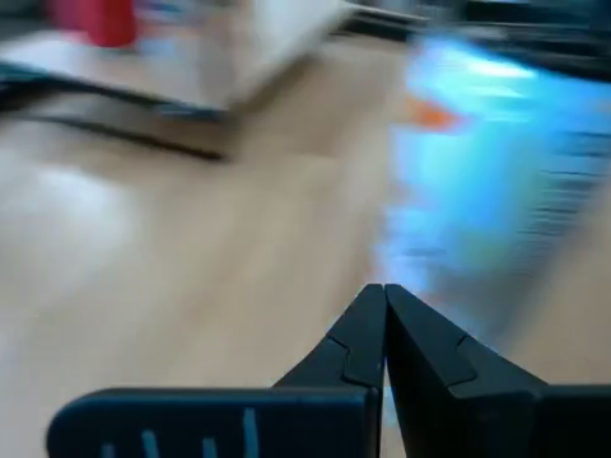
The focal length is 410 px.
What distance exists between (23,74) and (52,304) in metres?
0.21

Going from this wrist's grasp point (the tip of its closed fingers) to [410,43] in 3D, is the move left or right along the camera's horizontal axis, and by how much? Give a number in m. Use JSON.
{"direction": "right", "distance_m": 0.140}

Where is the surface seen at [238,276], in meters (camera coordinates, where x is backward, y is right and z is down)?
(-0.240, -0.037, 0.027)

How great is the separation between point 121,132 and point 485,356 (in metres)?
0.35

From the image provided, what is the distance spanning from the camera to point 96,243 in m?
0.25

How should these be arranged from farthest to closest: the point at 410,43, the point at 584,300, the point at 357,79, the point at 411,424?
the point at 410,43
the point at 357,79
the point at 584,300
the point at 411,424

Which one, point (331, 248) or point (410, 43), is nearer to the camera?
point (331, 248)

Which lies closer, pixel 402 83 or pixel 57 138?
pixel 57 138

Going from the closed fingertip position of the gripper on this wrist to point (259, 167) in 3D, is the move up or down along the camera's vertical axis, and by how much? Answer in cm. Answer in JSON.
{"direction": "up", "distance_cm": 6.8}

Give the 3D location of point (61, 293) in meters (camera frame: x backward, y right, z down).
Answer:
(-0.225, -0.125, 0.033)

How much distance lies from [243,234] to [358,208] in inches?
3.30

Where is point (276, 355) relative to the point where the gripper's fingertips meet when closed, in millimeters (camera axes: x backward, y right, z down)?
(-93, -35, 41)

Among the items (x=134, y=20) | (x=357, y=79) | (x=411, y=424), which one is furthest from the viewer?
(x=357, y=79)

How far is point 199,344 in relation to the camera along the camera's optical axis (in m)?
0.20

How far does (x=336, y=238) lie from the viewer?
268mm

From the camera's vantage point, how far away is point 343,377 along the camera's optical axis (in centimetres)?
6.0

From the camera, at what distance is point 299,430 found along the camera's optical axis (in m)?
0.04

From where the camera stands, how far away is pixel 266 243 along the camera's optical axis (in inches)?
10.29

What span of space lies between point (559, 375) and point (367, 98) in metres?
0.34

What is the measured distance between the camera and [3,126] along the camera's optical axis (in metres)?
0.35

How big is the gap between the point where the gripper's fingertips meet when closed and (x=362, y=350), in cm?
4.1

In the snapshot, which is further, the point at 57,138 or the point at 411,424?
the point at 57,138

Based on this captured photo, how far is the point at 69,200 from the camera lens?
0.28 metres

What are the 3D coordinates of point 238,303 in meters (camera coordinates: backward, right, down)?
(-0.225, -0.035, 0.040)

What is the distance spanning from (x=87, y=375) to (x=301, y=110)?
0.30 metres

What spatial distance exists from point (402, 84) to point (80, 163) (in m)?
0.35

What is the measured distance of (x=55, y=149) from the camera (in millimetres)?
328
